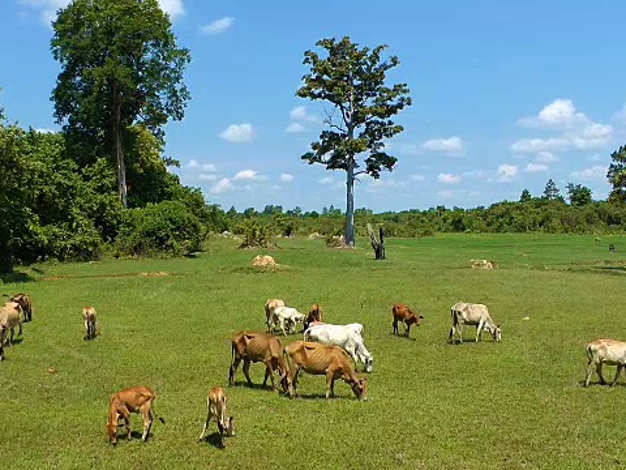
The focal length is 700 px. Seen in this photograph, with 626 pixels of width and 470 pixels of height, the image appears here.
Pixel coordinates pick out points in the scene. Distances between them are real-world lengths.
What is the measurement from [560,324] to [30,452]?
66.7 feet

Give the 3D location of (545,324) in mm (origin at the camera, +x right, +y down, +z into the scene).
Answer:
(8979, 3450, 27225)

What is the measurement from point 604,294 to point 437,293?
831cm

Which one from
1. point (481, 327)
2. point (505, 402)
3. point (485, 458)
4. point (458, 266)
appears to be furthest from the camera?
point (458, 266)

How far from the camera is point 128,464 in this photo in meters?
12.8

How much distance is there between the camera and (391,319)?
94.2 feet

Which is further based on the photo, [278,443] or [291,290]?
[291,290]

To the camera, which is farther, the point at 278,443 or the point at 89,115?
the point at 89,115

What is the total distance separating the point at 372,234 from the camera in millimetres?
58357

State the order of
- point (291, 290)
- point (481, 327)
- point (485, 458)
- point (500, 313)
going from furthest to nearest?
point (291, 290) > point (500, 313) > point (481, 327) > point (485, 458)

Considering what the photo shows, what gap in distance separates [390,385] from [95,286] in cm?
2315

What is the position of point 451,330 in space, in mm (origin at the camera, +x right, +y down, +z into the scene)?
(4777, 3302, 24175)

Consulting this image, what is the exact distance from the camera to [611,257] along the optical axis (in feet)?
192

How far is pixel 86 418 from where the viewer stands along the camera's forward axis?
15.4 m

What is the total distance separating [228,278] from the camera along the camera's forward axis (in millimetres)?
40856

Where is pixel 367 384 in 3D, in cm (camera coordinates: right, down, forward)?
(141, 390, 1828)

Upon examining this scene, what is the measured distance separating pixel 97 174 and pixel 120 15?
44.8 feet

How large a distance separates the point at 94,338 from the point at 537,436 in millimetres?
15681

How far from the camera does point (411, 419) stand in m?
15.2

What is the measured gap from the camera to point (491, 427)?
1476 centimetres

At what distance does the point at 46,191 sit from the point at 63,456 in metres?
42.8

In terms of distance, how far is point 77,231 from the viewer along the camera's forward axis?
5360cm

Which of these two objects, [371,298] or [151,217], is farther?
[151,217]
